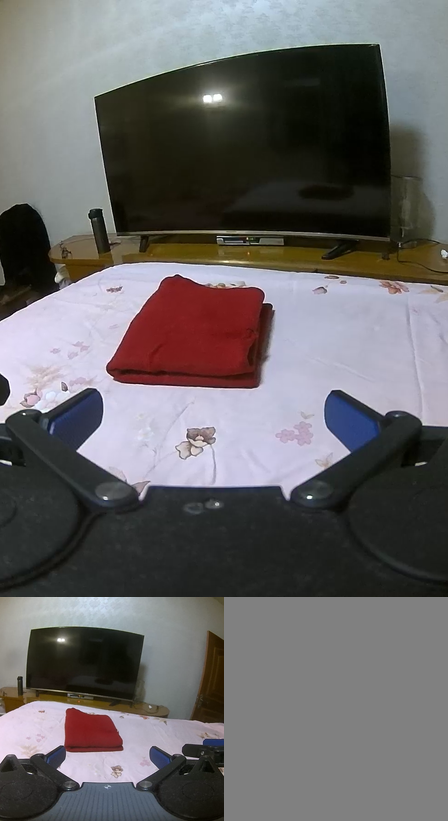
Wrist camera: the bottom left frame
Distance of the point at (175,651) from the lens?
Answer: 1.398 meters
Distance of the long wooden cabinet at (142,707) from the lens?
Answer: 1.361 meters
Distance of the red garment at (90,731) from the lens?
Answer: 0.466 meters
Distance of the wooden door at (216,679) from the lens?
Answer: 1.361 meters
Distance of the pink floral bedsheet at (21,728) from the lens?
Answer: 0.379 meters
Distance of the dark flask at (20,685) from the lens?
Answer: 1.100 meters
